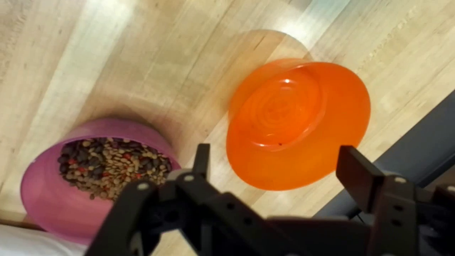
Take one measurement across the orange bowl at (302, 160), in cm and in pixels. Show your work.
Actual span ≈ 12.3 cm
Edge pixels: (229, 119), (365, 132)
Apparent span = √((365 - 229)² + (132 - 119)²) = 137 px
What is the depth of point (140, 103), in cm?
21.8
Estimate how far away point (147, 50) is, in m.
0.197
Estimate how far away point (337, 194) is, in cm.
34.3
